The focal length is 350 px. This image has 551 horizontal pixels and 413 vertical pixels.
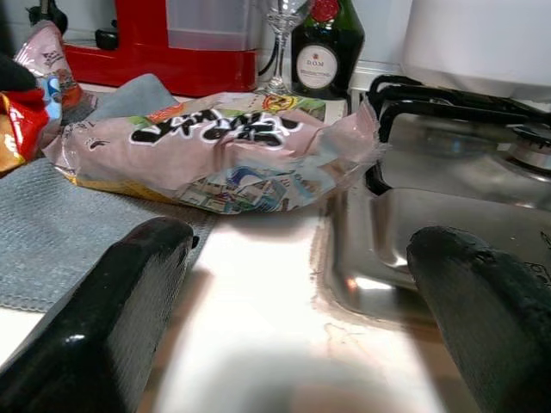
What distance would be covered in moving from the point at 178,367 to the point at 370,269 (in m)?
0.07

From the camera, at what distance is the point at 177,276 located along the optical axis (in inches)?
3.75

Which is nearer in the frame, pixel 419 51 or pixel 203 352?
pixel 203 352

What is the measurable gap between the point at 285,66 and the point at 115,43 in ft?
0.66

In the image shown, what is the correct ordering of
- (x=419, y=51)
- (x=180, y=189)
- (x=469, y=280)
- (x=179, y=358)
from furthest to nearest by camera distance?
(x=419, y=51), (x=180, y=189), (x=179, y=358), (x=469, y=280)

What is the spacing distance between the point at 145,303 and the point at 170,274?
17 millimetres

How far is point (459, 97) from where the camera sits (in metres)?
0.33

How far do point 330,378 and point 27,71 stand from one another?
218mm

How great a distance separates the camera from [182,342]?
0.10 m

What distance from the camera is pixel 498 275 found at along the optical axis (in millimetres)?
68

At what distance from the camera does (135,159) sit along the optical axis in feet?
0.41

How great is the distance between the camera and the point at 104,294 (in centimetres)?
6.1

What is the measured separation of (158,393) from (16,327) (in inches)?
1.80

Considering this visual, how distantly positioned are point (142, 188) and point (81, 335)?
9.2cm

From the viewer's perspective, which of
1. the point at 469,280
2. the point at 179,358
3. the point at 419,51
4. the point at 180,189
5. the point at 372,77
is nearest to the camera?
the point at 469,280

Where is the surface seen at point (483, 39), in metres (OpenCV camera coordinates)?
(0.173, -0.135, 0.289)

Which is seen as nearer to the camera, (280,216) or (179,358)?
(179,358)

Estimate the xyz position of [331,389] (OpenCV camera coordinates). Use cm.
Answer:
(1.5, 4.8, 9.0)

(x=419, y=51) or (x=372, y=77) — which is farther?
(x=372, y=77)

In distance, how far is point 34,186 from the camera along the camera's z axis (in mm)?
146

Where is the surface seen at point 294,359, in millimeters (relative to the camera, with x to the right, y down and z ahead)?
(5, 44, 97)

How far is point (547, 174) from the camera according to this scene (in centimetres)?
21.8

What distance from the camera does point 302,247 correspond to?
13.7 cm
